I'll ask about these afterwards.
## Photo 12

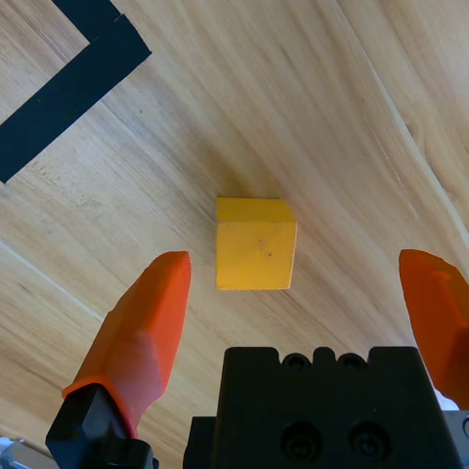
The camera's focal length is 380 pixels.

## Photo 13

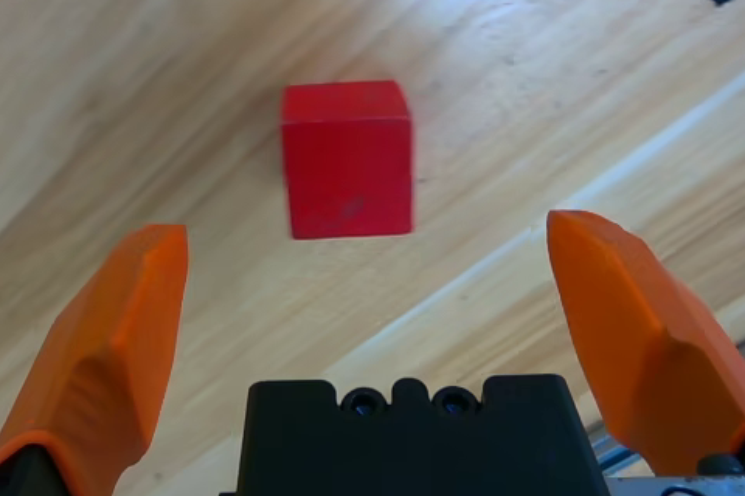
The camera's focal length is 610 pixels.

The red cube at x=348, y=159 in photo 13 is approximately 3.9 centimetres in width.
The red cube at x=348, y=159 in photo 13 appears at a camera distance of 18.3 centimetres.
